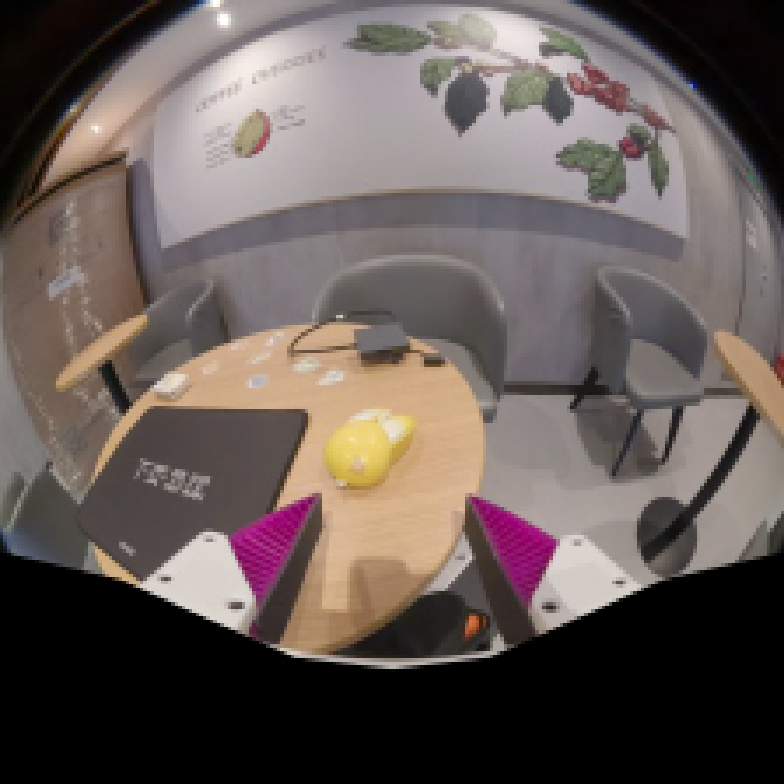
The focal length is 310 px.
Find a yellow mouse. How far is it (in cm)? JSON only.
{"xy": [369, 446], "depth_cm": 27.4}
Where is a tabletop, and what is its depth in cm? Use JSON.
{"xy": [351, 526], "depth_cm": 24.2}
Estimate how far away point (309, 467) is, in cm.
29.7
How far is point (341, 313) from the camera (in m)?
1.023
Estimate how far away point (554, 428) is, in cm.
144.5
